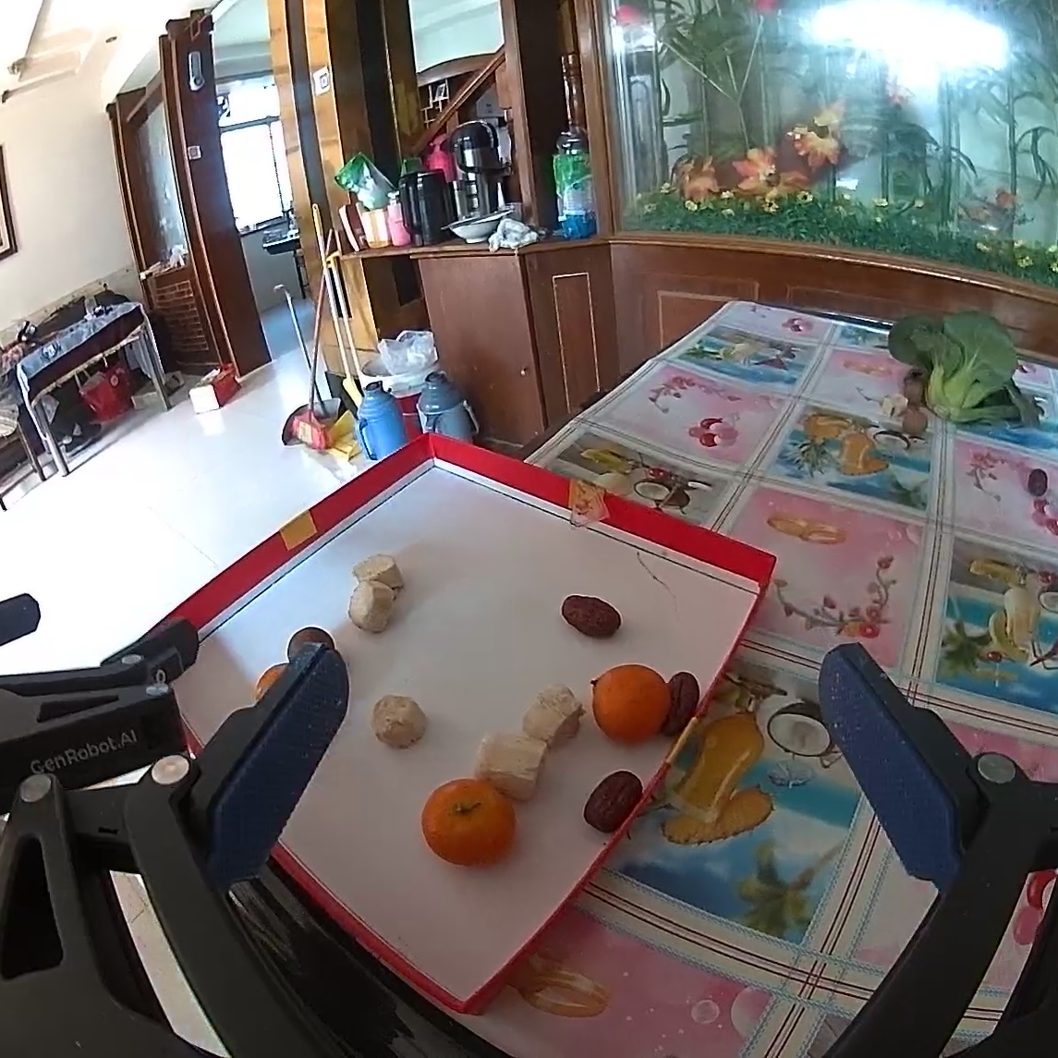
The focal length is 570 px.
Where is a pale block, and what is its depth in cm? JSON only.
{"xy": [513, 764], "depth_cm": 20.0}
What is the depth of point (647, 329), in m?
1.543
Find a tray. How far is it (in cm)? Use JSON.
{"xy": [498, 473], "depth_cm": 37.8}
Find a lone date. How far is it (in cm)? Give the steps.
Location: (590, 615)
Edges: (563, 602), (618, 629)
Size in pixels = √((618 − 563)² + (629 − 602)²) = 61 px
Real size ≈ 3.1 cm
Distance = focal length × real size / size in pixels = 570 × 3.1 / 61 = 29.0 cm
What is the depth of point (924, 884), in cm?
15.2
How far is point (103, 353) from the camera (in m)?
2.395
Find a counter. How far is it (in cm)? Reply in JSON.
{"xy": [1052, 597], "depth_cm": 25.9}
